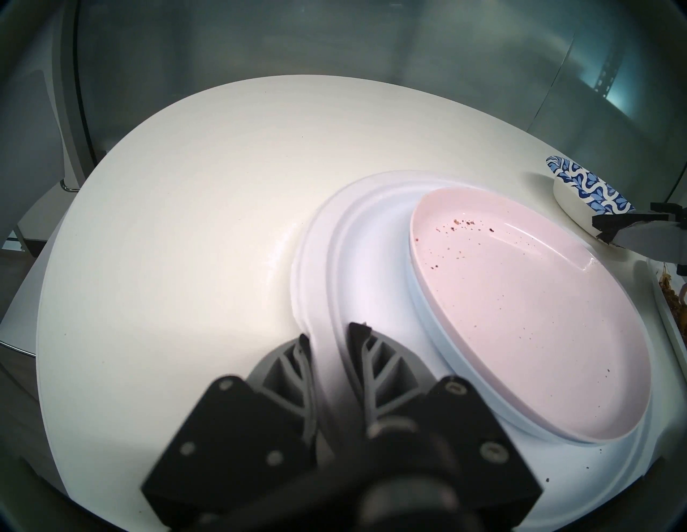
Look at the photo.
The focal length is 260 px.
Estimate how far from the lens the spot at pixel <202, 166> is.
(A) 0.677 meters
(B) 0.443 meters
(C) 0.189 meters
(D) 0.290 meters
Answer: (C)
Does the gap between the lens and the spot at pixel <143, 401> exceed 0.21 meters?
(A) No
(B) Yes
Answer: (A)
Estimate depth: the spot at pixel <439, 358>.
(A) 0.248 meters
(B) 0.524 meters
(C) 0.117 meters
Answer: (C)
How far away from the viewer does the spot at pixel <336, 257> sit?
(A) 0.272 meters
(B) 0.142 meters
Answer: (B)
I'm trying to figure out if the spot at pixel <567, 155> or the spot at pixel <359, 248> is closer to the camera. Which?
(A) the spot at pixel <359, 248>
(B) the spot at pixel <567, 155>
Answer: (A)
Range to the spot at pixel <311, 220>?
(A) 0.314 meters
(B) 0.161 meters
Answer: (B)
